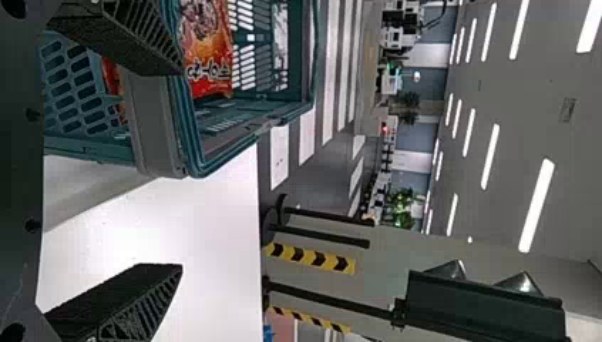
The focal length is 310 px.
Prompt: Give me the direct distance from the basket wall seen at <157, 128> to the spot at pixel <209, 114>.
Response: Roughly 0.18 m.

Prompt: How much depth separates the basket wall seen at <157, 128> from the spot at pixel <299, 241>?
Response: Looks like 2.60 m.

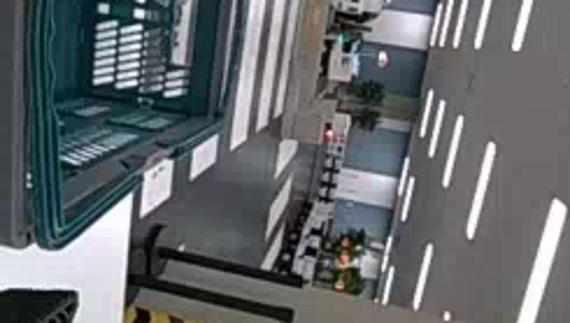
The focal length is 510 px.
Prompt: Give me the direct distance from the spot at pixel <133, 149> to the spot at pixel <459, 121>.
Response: Roughly 8.72 m.

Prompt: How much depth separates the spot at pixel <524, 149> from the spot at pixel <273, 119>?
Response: Looks like 0.90 m.

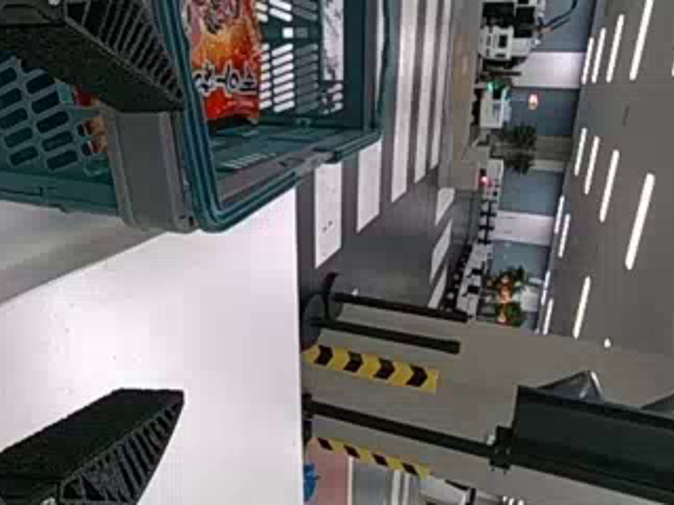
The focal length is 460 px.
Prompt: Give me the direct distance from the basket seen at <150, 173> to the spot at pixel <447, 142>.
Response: Roughly 6.72 m.

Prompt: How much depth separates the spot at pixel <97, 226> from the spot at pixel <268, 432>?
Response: Looks like 0.33 m.

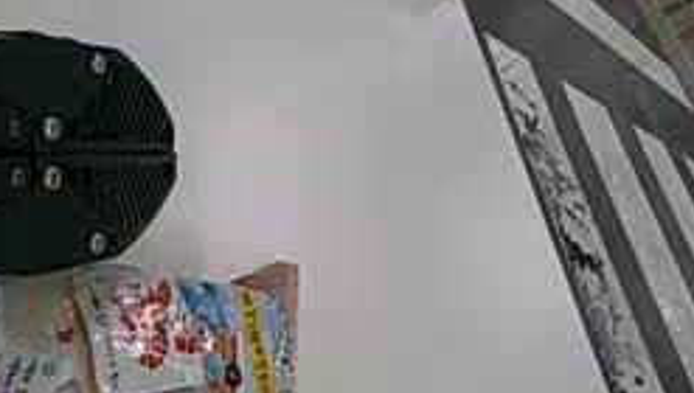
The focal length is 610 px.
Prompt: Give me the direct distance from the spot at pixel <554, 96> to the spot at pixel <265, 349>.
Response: Roughly 3.11 m.

